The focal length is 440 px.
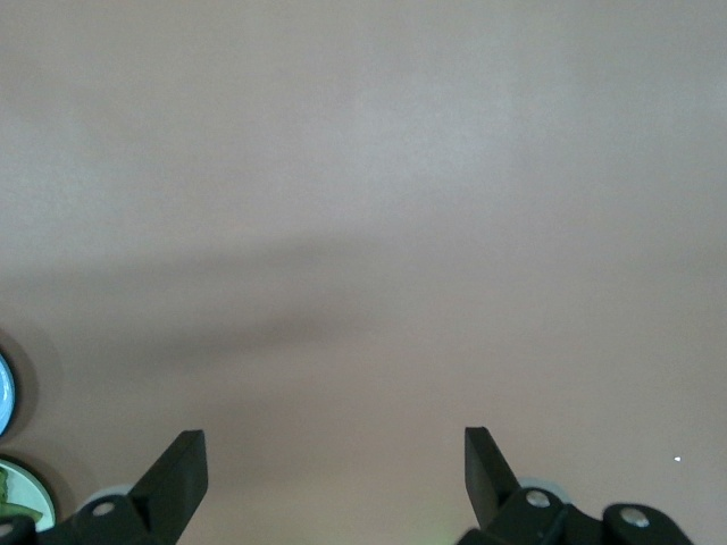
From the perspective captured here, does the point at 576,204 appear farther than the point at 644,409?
No

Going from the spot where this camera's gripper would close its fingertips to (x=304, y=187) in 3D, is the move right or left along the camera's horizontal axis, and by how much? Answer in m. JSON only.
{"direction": "left", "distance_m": 0.067}

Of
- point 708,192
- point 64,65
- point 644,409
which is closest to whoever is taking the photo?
point 64,65

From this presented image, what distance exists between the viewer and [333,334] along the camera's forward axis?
602 mm

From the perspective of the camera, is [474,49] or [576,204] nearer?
[474,49]

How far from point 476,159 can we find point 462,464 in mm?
437

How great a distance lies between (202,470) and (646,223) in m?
0.625

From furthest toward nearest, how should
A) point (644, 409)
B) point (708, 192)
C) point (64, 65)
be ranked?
point (644, 409)
point (708, 192)
point (64, 65)

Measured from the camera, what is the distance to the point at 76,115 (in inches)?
21.25

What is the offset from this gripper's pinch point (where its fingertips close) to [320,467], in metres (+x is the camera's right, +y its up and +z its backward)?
(-0.055, -0.223, -0.477)

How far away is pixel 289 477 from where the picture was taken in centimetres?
64.3

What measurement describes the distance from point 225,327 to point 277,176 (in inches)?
8.48

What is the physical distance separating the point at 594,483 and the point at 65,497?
78.7cm

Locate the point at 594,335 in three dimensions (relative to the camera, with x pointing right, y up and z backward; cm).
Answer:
(31.9, -8.6, -61.0)

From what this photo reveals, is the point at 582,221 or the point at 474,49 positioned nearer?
the point at 474,49

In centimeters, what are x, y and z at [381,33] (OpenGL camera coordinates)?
(1.8, 29.2, -52.9)

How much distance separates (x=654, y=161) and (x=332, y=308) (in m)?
0.463

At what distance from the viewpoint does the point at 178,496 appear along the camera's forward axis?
127mm

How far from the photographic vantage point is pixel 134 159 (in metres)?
0.552

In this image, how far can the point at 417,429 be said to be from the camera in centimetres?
63.3

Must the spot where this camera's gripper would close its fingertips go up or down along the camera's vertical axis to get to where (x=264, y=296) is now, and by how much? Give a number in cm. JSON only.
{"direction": "up", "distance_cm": 2.9}

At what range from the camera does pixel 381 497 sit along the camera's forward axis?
653mm

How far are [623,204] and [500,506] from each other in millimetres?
574

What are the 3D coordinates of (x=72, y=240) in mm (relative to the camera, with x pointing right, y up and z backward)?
(-384, 45, -569)

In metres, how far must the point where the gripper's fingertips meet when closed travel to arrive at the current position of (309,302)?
0.434

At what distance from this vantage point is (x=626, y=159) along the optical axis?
1.851 feet

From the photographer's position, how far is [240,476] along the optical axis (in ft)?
2.102
